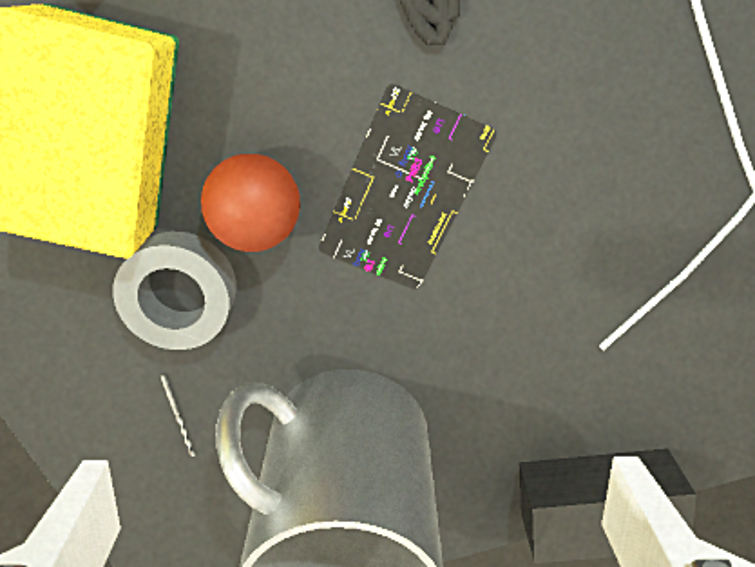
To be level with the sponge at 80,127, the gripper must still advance 0.15 m.
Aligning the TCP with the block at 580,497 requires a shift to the right.
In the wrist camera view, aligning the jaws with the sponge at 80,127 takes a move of 0.11 m left and 0.05 m up.
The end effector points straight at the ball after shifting 0.04 m left and 0.02 m up.
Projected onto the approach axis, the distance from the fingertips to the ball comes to 0.15 m.
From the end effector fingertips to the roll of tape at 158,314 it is 0.22 m.
